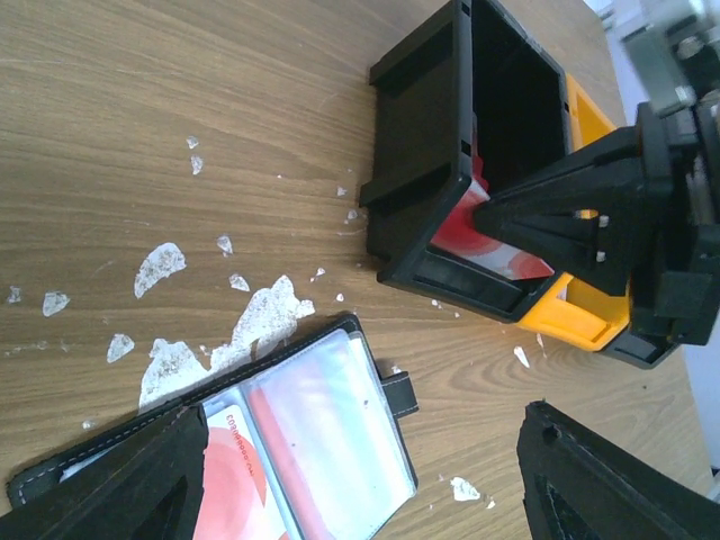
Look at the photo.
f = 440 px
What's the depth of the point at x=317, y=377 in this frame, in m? 0.204 meters, roughly.
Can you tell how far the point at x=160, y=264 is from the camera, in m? 0.184 meters or so.
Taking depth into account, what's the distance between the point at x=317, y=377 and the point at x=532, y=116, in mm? About 243 millimeters apart.
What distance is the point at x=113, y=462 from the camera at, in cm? Somewhere near 6.9 centimeters.
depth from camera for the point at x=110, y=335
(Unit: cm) Close to 16.7 centimeters.
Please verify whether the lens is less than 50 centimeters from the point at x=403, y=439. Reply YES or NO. YES
